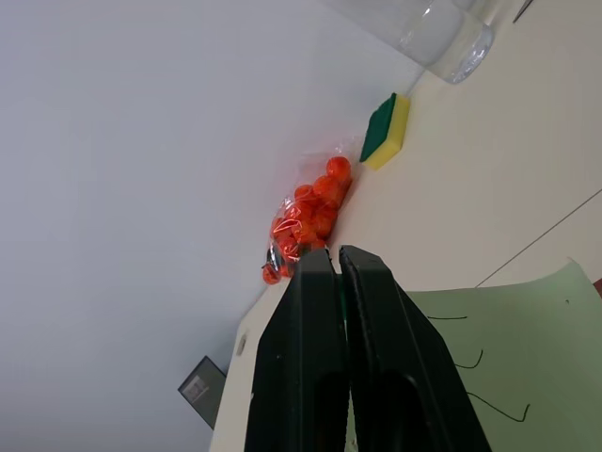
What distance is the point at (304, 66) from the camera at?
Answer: 57.2 centimeters.
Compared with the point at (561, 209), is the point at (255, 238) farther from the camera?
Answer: Yes.
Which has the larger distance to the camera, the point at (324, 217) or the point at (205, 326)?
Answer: The point at (205, 326).
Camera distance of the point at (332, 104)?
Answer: 60.3 centimeters.
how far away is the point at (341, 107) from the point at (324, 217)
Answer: 18.4 centimeters.
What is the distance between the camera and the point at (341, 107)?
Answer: 60.5 centimeters.
